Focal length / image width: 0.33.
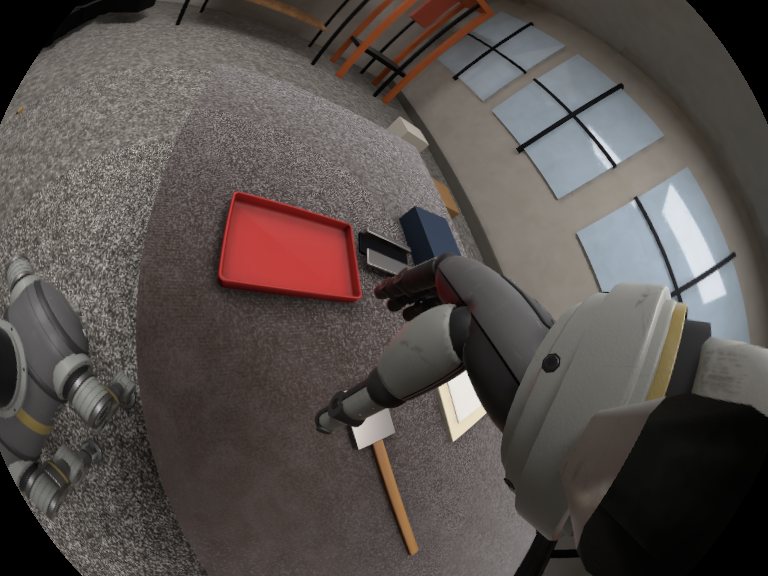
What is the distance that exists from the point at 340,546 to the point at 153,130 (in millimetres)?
2065

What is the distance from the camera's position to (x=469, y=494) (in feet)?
1.29

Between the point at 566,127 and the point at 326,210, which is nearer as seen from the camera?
the point at 326,210

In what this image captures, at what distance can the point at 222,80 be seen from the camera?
1.276ft

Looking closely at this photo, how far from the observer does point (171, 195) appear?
255 millimetres

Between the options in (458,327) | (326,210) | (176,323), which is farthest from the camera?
(326,210)

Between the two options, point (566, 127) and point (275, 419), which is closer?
point (275, 419)

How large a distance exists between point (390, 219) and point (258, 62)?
3189mm

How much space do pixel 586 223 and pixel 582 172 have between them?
2.233 feet

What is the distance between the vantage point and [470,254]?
121.35 inches

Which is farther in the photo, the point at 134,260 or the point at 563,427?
the point at 134,260

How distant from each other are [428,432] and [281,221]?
17.57 inches

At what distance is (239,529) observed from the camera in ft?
0.51

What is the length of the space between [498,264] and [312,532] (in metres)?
3.48

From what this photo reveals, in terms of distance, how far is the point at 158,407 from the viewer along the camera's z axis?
168 millimetres

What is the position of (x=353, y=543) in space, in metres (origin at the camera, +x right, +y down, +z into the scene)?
(-0.043, 0.361, 0.222)

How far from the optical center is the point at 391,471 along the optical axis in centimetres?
31.0

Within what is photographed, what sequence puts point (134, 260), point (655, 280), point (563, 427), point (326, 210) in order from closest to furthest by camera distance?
point (563, 427) → point (326, 210) → point (134, 260) → point (655, 280)

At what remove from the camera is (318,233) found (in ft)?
1.37

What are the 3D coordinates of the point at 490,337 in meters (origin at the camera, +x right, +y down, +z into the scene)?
(0.028, 0.013, 0.062)

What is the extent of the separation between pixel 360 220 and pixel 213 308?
13.59 inches

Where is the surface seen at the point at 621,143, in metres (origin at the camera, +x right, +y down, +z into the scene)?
(3.017, -1.836, 1.777)

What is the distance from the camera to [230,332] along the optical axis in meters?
0.26
